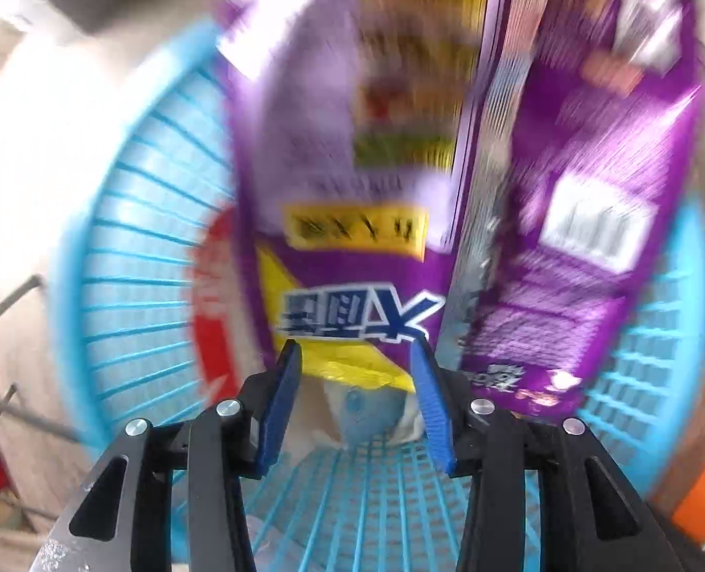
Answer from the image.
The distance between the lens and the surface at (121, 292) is 110 millimetres.
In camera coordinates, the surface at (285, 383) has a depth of 91 millimetres.
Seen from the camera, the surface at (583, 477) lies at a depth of 46 millimetres.
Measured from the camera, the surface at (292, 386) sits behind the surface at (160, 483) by 44 millimetres.
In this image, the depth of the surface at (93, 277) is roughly 97 millimetres.
